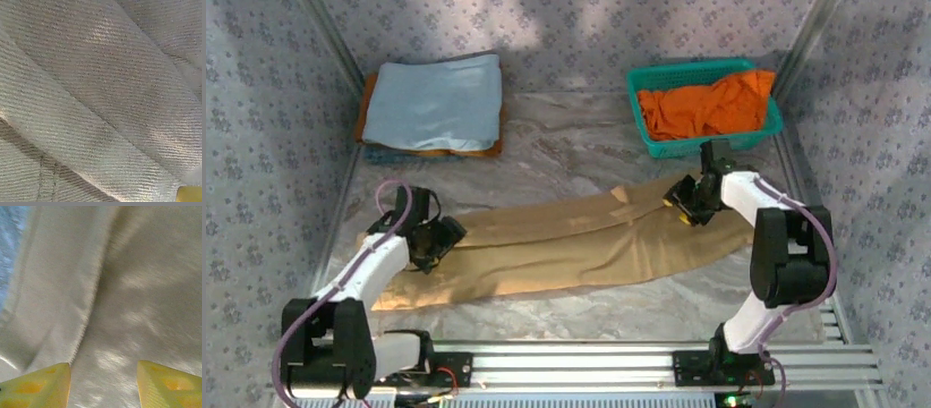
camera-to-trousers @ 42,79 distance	0.094 metres.
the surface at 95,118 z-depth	0.109 metres.
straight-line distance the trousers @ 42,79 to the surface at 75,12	0.025 metres.
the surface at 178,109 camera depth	0.126 metres.
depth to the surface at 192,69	0.143 metres.
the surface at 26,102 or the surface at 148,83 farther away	The surface at 148,83.
